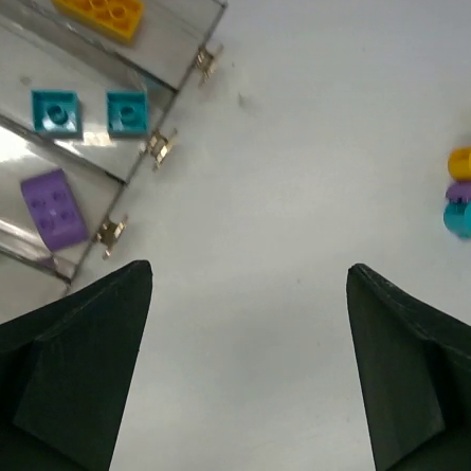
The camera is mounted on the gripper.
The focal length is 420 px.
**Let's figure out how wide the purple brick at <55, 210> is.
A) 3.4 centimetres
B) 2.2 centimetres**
A

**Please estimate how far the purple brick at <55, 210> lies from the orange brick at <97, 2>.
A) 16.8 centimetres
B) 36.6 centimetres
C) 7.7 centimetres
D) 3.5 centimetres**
A

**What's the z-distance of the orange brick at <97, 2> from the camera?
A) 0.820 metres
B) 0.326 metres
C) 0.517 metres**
B

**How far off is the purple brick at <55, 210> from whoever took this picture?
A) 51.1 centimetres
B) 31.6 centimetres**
B

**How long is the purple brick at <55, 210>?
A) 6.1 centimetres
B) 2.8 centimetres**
A

